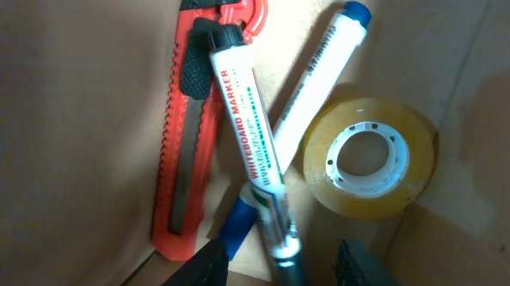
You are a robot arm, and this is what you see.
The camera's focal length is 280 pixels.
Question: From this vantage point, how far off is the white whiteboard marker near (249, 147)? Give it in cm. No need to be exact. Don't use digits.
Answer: Eleven centimetres.

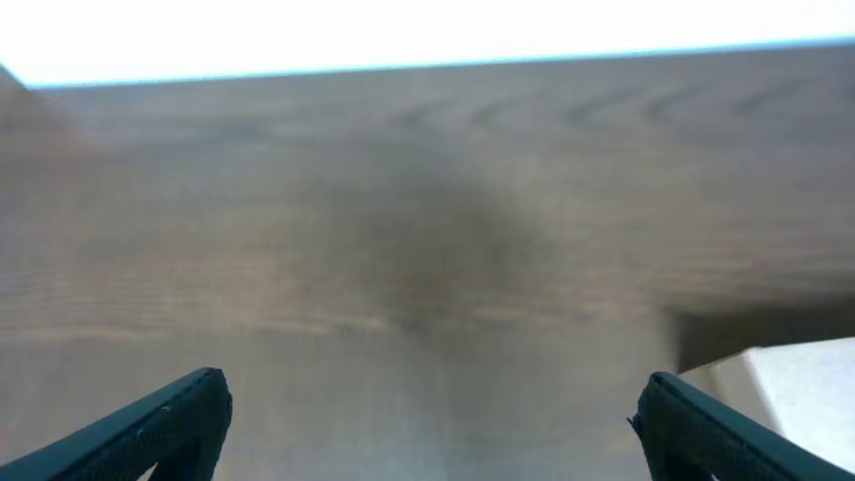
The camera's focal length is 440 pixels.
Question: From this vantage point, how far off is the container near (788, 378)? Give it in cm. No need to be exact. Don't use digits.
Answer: Twenty-seven centimetres.

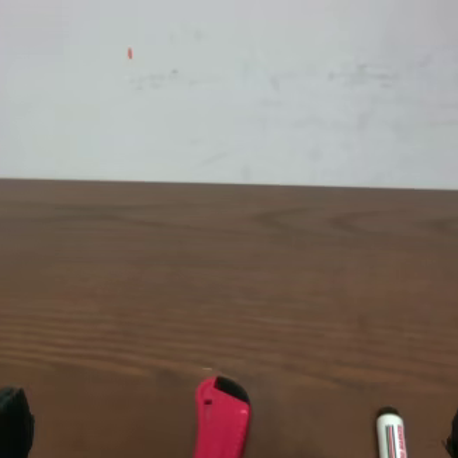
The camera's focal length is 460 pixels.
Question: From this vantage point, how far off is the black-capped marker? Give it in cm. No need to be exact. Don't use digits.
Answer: Twenty-six centimetres.

